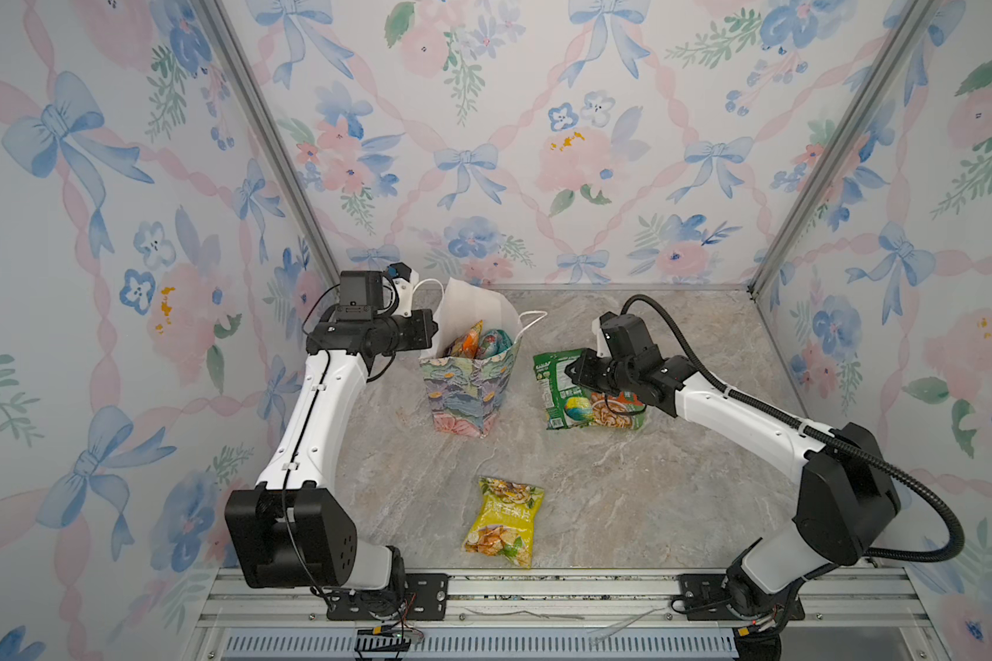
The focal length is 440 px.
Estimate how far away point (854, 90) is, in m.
0.86
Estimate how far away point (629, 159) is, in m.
0.98
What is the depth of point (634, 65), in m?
0.84
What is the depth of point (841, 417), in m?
0.93
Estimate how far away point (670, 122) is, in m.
0.92
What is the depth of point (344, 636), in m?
0.72
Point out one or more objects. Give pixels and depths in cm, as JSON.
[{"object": "yellow chips snack bag", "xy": [503, 523], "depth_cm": 80.1}, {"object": "orange Fox's fruits candy bag", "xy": [467, 345], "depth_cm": 88.6}, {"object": "floral paper gift bag", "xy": [468, 396], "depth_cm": 83.9}, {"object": "aluminium front frame rail", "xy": [493, 615], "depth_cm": 74.2}]
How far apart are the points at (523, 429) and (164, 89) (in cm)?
85.2
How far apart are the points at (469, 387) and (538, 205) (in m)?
0.51
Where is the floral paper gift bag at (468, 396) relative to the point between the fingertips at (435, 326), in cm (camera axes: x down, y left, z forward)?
13.5, -6.1, 1.6
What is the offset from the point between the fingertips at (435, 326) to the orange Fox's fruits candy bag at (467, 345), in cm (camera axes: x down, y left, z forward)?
3.8, -5.3, 6.3
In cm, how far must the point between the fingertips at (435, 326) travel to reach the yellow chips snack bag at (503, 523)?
38.6
